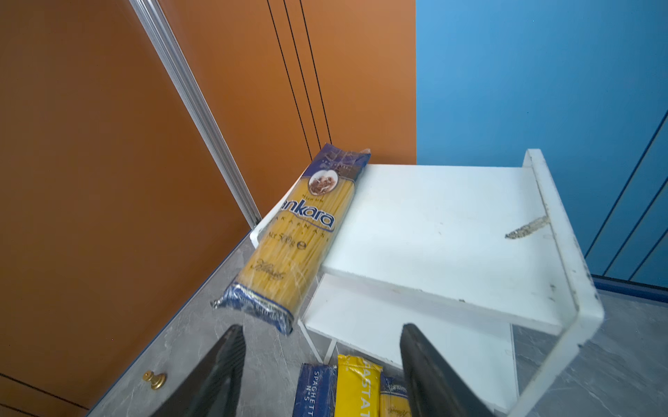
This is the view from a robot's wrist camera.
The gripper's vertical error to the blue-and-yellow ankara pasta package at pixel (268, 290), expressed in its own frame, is 2.6 inches down.
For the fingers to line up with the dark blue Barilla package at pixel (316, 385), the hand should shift 0.8 inches left.
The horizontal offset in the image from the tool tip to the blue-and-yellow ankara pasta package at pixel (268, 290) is 2.1 inches left.
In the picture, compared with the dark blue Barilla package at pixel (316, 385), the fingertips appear higher.
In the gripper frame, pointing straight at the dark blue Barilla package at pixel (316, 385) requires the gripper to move down.
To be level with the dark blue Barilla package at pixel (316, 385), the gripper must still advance 7.2 inches.
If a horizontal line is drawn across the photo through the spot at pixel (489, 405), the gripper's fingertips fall above it.
